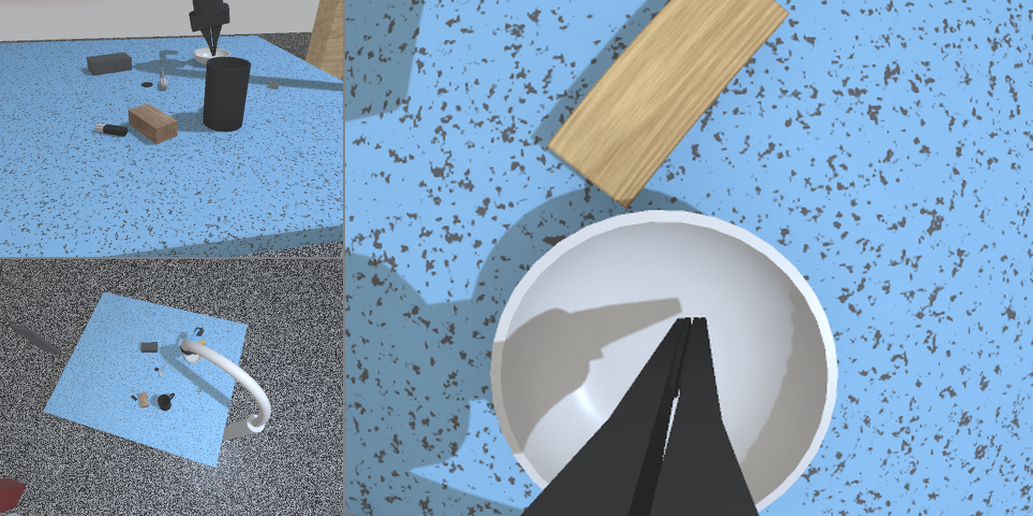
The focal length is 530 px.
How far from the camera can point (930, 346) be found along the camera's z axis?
177 mm

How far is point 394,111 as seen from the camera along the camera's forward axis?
155 mm

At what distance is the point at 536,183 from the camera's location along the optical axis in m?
0.161

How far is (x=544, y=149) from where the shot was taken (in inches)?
6.29

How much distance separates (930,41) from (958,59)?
1.3cm

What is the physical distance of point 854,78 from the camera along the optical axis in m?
0.164

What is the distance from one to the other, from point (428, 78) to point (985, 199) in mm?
198

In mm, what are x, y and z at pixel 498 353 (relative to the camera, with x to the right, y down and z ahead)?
(-52, 26, 138)

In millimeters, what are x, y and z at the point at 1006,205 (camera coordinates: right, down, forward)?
(118, -20, 173)

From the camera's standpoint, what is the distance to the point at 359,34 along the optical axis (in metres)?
0.150

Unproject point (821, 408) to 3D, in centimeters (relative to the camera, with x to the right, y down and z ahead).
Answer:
(3.8, 4.4, 14.7)

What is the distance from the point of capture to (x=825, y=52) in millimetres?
162

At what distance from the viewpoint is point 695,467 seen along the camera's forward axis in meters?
0.096

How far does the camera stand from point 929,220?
171 mm
